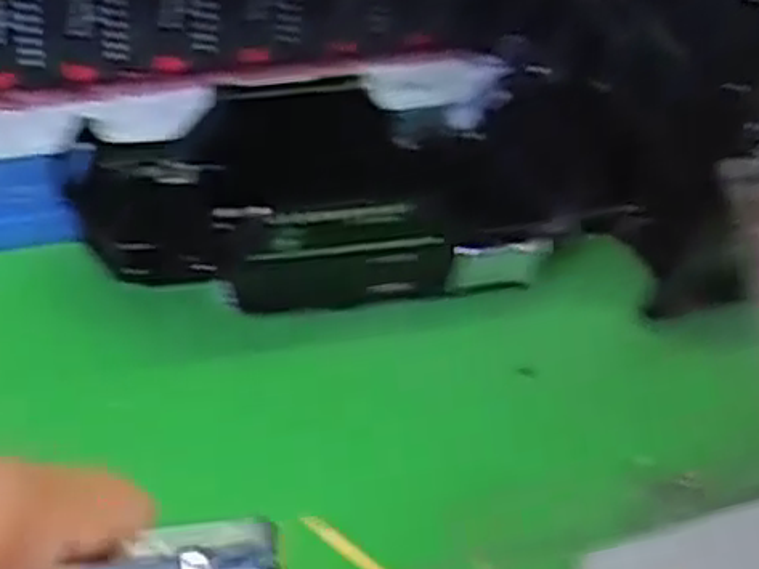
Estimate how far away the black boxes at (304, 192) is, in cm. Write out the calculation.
Edges: (113, 276), (548, 239)
True span ~ 25.2 cm
Apparent span = sqrt((548 - 113)**2 + (276 - 239)**2) = 437 px
Focal length ~ 1050 px
Depth = focal length * true span / apparent span = 1050 * 25.2 / 437 = 60.5 cm
